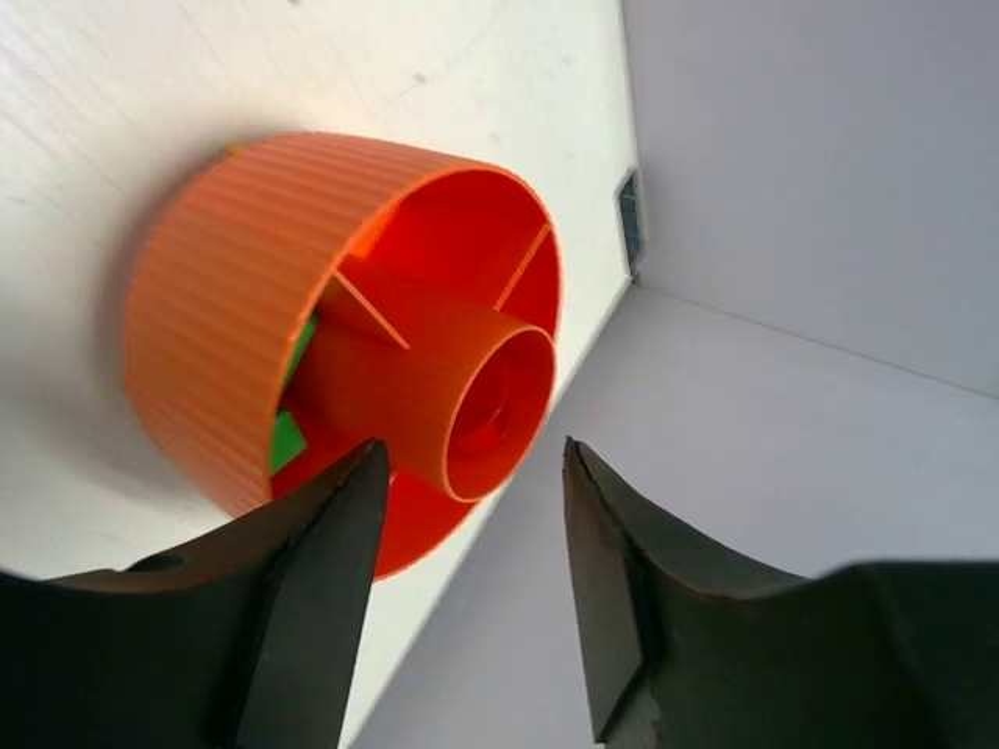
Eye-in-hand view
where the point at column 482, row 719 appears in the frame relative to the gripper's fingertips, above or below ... below
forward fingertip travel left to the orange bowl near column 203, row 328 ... 3.2 cm
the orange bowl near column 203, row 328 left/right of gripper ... left
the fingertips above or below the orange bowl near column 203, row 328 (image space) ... below
